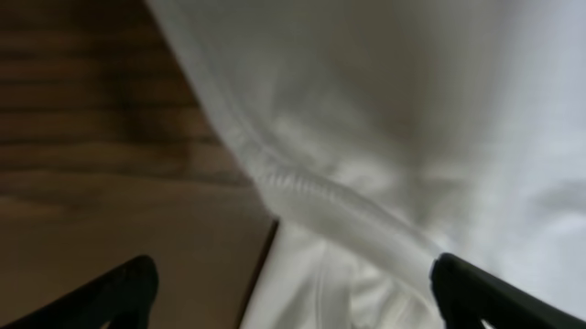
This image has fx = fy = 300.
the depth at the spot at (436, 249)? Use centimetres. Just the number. 15.1
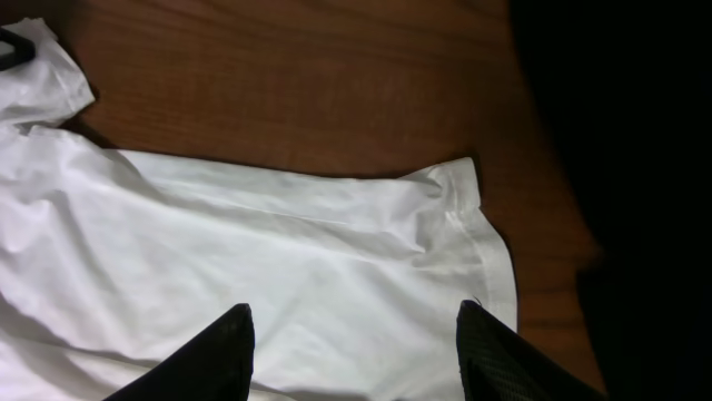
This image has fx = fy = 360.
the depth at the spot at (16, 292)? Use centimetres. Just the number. 31.4
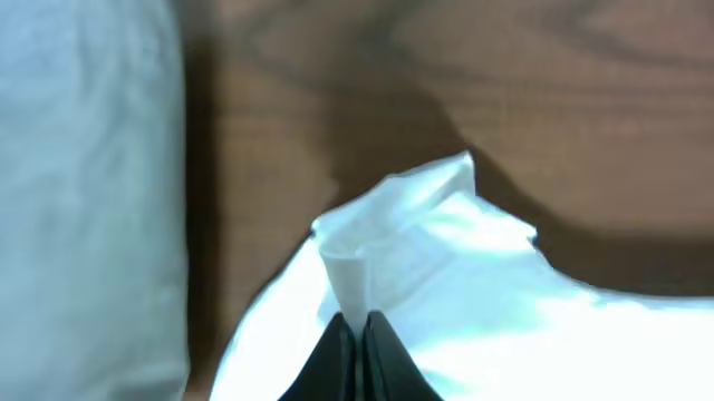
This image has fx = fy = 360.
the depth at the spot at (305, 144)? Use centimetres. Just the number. 22.1
